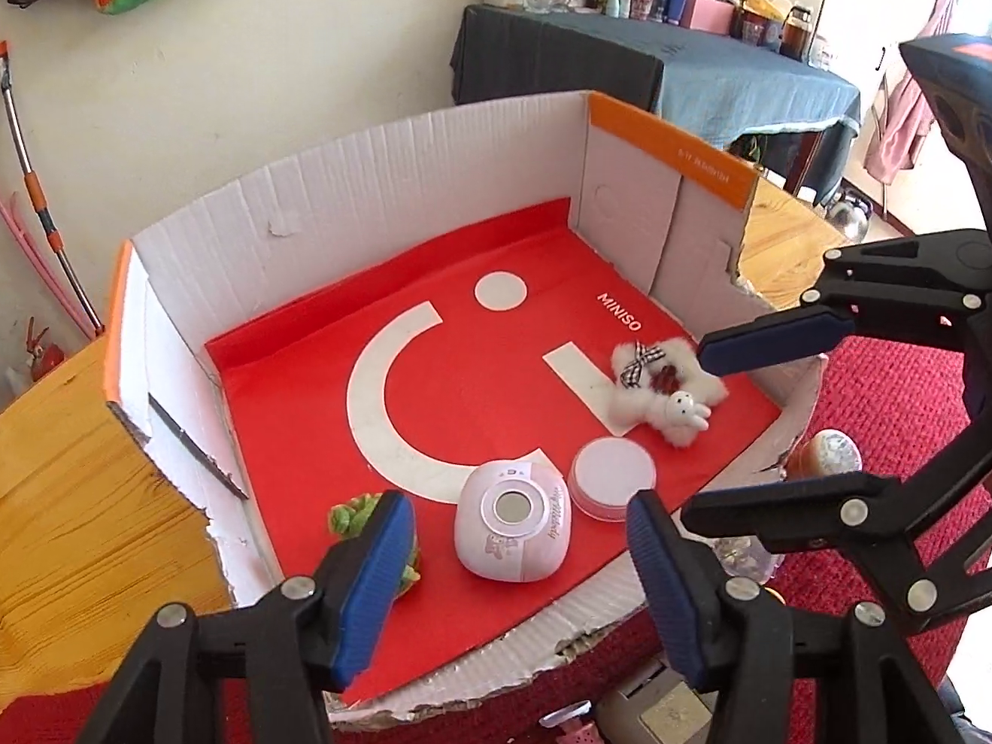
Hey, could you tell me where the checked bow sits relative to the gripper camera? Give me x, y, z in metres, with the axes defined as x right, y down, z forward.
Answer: (0.059, -0.006, 0.227)
